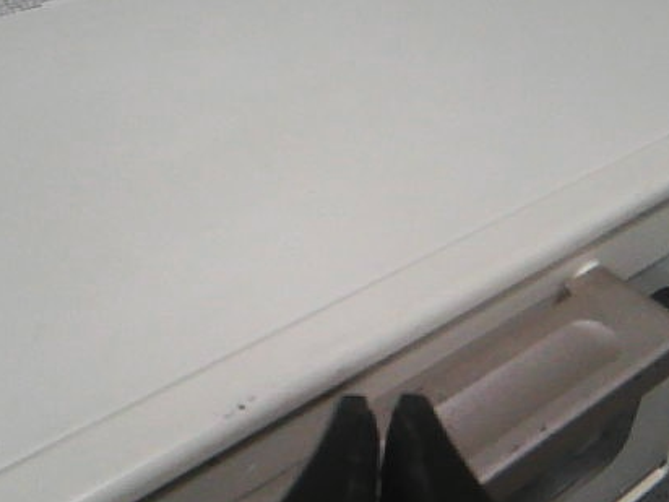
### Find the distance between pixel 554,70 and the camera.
roughly 8.5 in

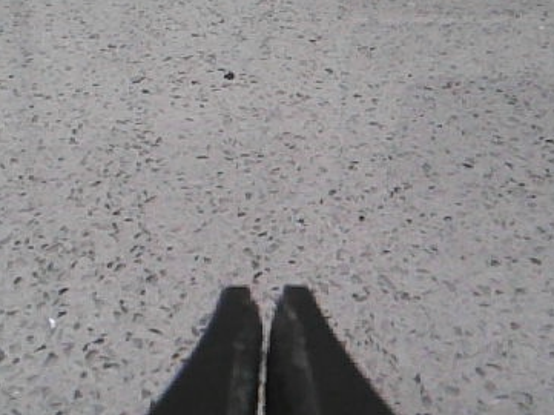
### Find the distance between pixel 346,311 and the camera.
roughly 7.2 in

